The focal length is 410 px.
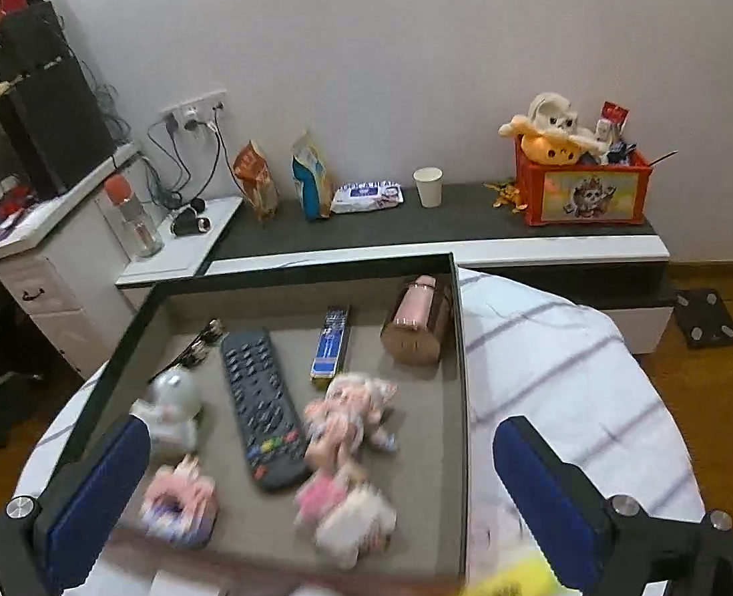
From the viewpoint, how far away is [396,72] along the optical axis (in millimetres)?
948

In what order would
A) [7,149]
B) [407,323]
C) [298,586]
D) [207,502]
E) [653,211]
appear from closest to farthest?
[298,586], [207,502], [407,323], [7,149], [653,211]

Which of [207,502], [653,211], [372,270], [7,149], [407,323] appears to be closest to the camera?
[207,502]

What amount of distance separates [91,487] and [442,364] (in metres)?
0.264

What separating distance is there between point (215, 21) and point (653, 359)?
156.2 centimetres

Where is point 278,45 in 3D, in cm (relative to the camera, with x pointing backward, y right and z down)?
(-91.8, -21.4, -66.7)

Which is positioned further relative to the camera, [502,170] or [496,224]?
[502,170]

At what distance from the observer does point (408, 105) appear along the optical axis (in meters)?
1.005

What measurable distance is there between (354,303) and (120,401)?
0.219m

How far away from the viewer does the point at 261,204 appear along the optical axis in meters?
1.135

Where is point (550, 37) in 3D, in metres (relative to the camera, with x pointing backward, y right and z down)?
(-0.813, 0.485, -0.651)

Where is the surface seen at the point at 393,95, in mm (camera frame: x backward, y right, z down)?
(-991, 82, -529)

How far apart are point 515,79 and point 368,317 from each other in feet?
2.942

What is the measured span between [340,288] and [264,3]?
92.6 cm

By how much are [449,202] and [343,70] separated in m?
0.445

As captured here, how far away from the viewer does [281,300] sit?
1.169 feet

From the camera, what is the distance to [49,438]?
302mm

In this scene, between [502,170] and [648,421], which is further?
[502,170]

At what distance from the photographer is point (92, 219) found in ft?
3.111

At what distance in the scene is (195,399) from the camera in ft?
0.920

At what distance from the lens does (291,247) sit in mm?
1030

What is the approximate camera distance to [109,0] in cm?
79.5

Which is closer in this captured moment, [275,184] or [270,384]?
[270,384]
